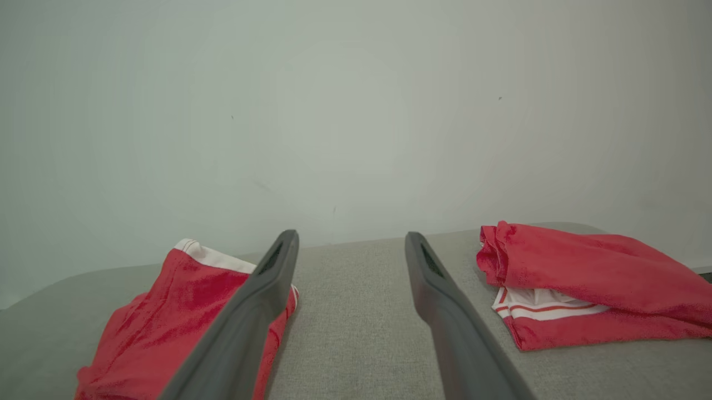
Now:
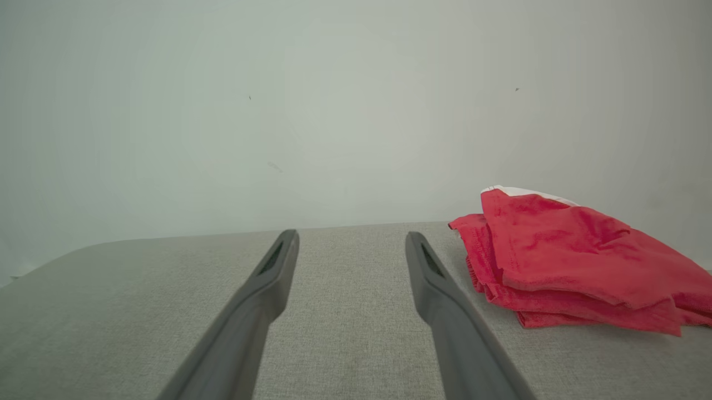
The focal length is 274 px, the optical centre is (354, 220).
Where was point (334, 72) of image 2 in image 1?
[315, 90]
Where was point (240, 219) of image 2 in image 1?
[228, 241]
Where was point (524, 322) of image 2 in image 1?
[521, 345]
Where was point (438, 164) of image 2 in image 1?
[425, 175]
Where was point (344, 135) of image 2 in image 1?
[329, 152]
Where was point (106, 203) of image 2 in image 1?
[90, 232]
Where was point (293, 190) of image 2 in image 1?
[281, 209]
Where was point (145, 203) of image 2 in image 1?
[130, 230]
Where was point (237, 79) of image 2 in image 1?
[217, 101]
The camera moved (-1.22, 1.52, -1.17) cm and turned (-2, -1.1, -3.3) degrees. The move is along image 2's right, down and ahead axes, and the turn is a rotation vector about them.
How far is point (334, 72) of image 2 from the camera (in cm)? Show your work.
Match in image 1: (315, 90)
Lens distortion: small
Without the rotation = (315, 90) rotated by (2, 1.1, 3.3) degrees = (328, 76)
Parallax in x = 328 − 334 = -6 px, too small to triangulate
Estimated depth ≈ 58.1 cm
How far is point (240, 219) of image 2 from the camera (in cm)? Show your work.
Match in image 1: (228, 241)
Lens distortion: small
Without the rotation = (228, 241) rotated by (2, 1.1, 3.3) degrees = (234, 224)
Parallax in x = 234 − 240 = -6 px, too small to triangulate
Estimated depth ≈ 73.4 cm
